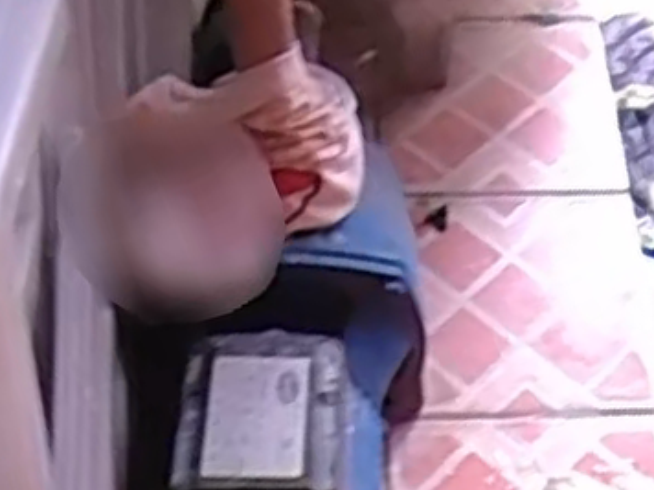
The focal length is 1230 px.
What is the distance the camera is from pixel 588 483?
31.59 inches

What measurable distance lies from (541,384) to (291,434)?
31.0cm

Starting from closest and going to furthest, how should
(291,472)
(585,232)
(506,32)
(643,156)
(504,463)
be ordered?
(291,472), (504,463), (585,232), (506,32), (643,156)

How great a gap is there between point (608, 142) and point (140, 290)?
0.493 metres

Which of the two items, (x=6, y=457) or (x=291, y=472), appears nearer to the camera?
(x=6, y=457)

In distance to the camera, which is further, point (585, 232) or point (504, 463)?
point (585, 232)

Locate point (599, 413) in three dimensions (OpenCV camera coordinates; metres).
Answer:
(0.192, 0.119, 0.850)

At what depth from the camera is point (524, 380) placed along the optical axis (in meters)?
0.872

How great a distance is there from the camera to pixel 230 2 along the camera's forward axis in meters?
1.063

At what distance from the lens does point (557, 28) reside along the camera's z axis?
1091mm

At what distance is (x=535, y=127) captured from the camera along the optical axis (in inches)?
40.47

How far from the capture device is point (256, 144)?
685 mm

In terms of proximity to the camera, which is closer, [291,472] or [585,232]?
[291,472]

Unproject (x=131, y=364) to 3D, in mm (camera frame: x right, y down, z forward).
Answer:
(-110, 68, 701)

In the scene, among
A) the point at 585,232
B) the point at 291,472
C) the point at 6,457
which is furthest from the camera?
the point at 585,232

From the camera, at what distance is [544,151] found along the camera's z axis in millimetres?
1012

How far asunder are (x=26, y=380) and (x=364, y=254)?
31.2 centimetres

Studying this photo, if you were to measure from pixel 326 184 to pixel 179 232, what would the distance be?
93 mm

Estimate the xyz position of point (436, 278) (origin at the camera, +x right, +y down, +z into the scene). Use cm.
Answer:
(8.2, 2.5, 91.2)

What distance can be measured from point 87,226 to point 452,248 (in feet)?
1.246

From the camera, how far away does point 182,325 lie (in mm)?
714

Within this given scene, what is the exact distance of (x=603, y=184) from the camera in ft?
3.248

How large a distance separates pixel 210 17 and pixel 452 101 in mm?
219
